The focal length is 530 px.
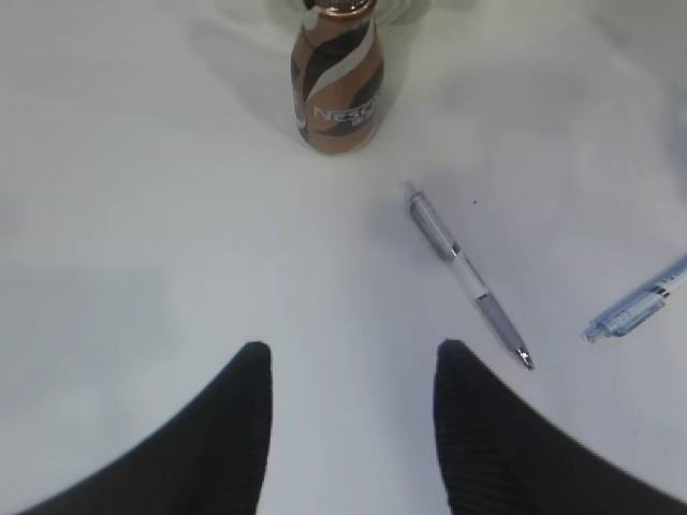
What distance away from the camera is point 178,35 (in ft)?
1.330

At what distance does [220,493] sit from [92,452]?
299 mm

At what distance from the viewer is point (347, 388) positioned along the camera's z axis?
1.114ft

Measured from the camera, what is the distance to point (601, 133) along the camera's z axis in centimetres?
39.5

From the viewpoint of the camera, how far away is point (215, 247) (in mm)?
362

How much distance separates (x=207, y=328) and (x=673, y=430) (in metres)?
0.306

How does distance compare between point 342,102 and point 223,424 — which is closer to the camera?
point 223,424

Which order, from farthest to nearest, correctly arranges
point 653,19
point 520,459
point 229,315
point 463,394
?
point 653,19, point 229,315, point 463,394, point 520,459

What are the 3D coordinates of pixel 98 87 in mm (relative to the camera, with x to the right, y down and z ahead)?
(-181, -112, 391)

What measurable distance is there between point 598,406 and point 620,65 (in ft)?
0.841

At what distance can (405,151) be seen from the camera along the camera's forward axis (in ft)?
1.267

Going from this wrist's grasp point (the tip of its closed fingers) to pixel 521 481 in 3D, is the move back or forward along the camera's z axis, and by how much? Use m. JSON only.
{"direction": "back", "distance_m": 0.052}

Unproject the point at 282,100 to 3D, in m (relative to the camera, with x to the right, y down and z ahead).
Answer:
(-0.046, -0.104, 0.394)

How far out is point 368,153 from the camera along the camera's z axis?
385 mm

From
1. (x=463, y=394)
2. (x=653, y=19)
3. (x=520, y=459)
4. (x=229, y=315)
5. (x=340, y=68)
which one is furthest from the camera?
(x=653, y=19)

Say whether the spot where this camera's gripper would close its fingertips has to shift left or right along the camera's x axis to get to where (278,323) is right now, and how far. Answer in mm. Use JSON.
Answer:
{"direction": "left", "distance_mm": 46}

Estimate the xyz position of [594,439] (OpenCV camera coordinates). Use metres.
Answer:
(0.158, 0.126, 0.336)

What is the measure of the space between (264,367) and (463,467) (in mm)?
43

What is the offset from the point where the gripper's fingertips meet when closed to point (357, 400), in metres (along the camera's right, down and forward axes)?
(0.006, 0.071, 0.217)

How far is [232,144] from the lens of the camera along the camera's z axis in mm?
383

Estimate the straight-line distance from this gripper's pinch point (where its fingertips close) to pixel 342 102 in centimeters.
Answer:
22.2

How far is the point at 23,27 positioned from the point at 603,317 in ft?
1.543

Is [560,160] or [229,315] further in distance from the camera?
[560,160]

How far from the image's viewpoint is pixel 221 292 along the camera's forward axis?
13.92 inches

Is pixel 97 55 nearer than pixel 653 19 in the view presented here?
Yes

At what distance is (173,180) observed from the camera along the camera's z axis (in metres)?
0.373

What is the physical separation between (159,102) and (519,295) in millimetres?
291
